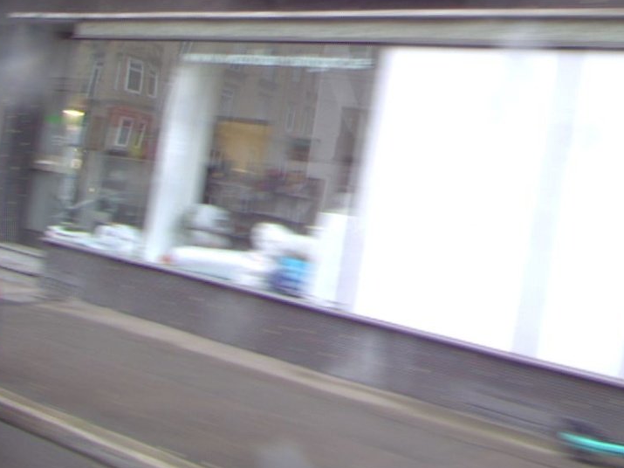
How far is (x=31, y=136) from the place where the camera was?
1207cm

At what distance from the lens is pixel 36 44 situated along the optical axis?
470 inches

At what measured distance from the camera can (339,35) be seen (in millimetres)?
8054

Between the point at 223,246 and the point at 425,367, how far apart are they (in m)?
3.65

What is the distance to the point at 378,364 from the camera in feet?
24.3

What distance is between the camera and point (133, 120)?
42.1 ft

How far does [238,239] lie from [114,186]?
2.50 m

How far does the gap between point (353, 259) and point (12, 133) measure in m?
6.18

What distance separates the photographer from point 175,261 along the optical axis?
364 inches

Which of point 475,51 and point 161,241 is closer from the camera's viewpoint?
point 475,51

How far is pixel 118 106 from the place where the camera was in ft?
42.7

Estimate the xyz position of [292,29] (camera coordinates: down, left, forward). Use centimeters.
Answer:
(-191, 17, 846)

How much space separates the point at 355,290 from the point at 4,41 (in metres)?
7.98

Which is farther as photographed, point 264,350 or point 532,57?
point 264,350

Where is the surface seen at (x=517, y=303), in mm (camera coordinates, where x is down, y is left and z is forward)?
(521, -1610, 6577)

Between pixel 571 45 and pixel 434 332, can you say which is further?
pixel 434 332

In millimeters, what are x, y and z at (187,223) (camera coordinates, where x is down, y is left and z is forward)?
(-101, 1333, 9690)

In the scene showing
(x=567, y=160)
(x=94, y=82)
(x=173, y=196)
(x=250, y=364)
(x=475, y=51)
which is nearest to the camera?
(x=567, y=160)

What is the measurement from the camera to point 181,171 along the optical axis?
31.9 feet

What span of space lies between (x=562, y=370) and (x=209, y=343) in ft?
12.4

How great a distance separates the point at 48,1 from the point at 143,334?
5.08 meters

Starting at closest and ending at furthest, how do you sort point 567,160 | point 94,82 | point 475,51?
1. point 567,160
2. point 475,51
3. point 94,82

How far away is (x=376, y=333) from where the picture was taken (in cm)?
746
